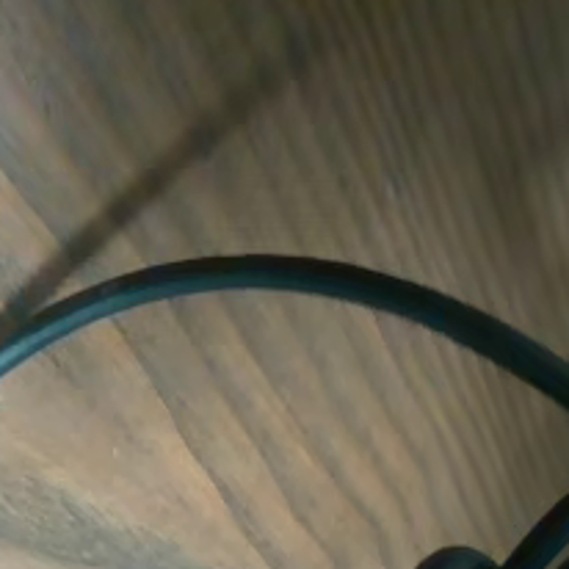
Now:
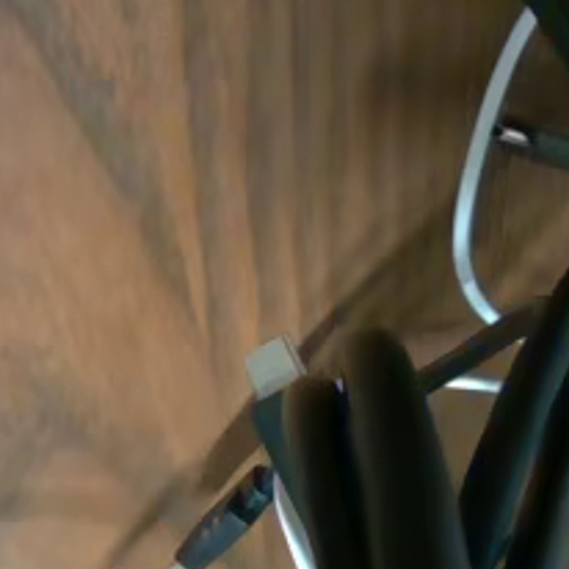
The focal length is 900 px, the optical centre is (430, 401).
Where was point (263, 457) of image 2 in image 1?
hidden
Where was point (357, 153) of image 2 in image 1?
out of view
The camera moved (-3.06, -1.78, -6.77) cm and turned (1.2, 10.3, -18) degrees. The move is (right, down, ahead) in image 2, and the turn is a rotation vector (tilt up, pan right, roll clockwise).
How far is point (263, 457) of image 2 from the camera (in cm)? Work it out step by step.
Match in image 1: hidden, so can't triangulate
Estimated depth ~ 22.3 cm
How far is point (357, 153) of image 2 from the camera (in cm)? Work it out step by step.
Match in image 1: out of view, so can't triangulate
Estimated depth ~ 17.2 cm
